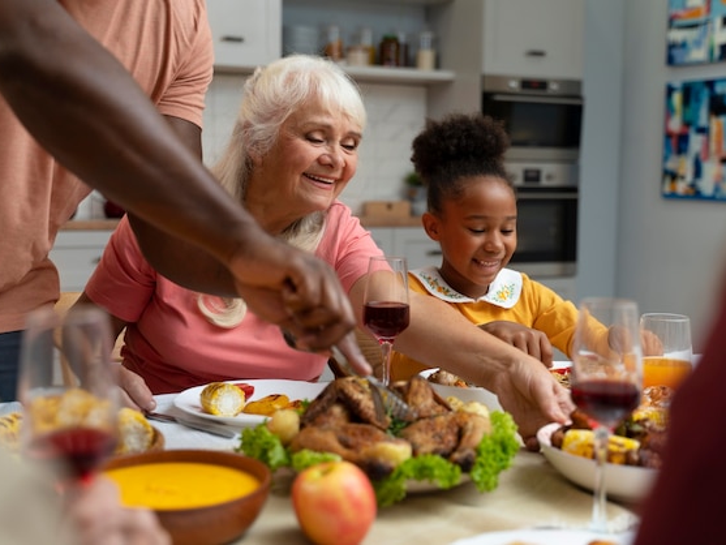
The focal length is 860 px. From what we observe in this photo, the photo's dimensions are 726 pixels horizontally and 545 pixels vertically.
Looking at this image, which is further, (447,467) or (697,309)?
(697,309)

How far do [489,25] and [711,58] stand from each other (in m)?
1.14

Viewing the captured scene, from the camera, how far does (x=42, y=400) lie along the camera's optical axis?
28.3 inches

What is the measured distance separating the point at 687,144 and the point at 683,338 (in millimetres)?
3541

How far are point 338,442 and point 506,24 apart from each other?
392cm

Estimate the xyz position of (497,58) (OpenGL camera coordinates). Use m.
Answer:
(0.71, 1.13, -4.54)

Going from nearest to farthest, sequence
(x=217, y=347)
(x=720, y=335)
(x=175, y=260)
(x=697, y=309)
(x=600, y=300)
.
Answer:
(x=720, y=335)
(x=600, y=300)
(x=175, y=260)
(x=217, y=347)
(x=697, y=309)

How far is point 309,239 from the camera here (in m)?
2.09

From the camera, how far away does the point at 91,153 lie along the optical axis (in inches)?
39.0

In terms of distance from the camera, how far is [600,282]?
5230mm

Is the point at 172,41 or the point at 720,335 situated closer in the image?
the point at 720,335

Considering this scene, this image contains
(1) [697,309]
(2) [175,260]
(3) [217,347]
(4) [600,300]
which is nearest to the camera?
(4) [600,300]

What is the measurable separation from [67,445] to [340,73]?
1561 mm

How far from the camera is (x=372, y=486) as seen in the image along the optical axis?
3.25 feet

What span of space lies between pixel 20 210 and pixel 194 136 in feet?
1.25

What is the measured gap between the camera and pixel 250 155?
7.06 ft

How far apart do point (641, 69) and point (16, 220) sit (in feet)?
13.8

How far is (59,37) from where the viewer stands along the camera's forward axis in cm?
99

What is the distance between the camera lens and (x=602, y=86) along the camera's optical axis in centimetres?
511

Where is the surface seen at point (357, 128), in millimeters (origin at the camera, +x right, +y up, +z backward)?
(-13, 351, -2106)

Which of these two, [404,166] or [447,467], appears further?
[404,166]

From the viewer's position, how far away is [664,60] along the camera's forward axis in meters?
4.80

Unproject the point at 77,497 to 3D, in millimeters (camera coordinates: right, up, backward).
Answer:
(-201, -158, -610)
